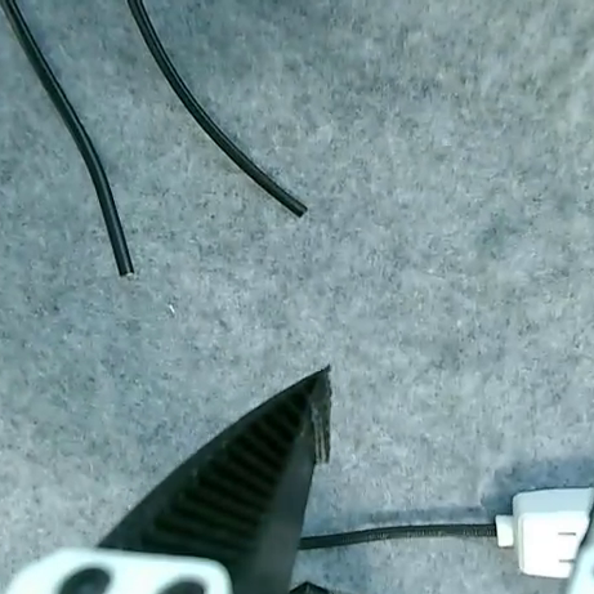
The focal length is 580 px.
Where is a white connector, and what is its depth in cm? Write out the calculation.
Position in the image: (546, 527)
Edges: (545, 490), (545, 576)
Size in pixels = 576 - 490 = 86 px
True size ≈ 3.4 cm
Distance from the camera = focal length · true size / size in pixels = 580 · 3.4 / 86 = 22.9 cm
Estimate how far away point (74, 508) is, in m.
0.307
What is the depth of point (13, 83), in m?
0.287
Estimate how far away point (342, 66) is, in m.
0.247
